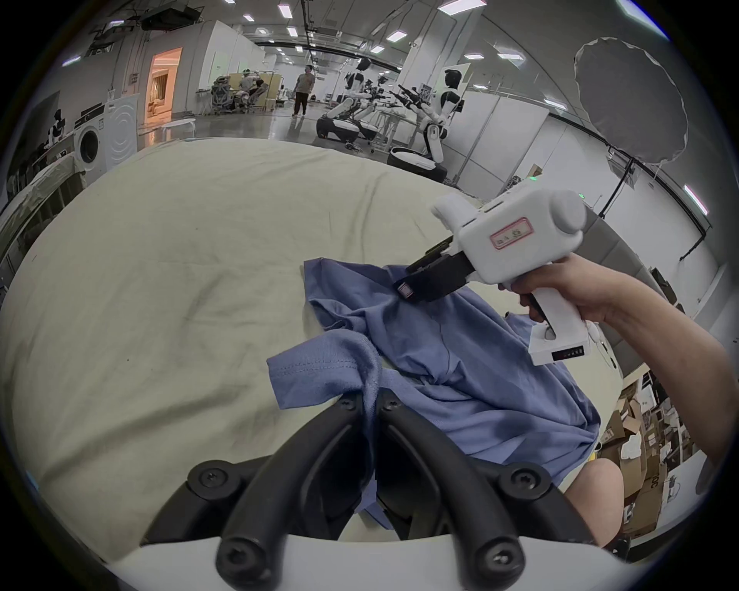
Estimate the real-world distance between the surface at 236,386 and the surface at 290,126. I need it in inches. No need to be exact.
Approx. 199 in.

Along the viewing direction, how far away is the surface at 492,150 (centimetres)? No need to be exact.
Approx. 232 cm.

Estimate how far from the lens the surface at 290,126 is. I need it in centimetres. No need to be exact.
Approx. 340 cm.

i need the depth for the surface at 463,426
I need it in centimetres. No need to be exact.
Approx. 17 cm.

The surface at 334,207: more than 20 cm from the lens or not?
Yes.

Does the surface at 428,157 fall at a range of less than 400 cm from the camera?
Yes.

